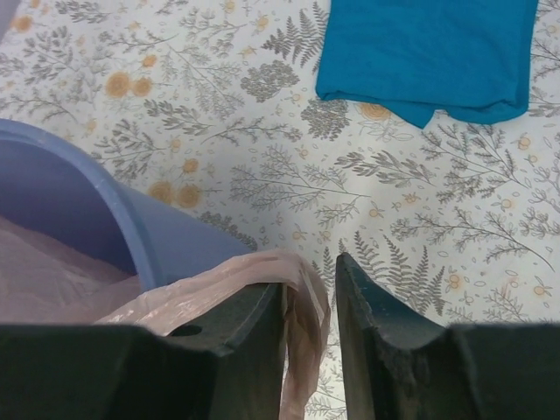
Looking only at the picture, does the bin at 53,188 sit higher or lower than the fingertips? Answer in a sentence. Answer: In the picture, the bin at 53,188 appears higher than the fingertips.
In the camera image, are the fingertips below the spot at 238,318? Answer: No.
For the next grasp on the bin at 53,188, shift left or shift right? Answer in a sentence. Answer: In this image, the bin at 53,188 sits on the gripper's left.
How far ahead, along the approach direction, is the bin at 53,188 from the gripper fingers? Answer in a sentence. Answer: Counting only the direction the gripper points, the bin at 53,188 is ahead of the jaw tips by 76 millimeters.
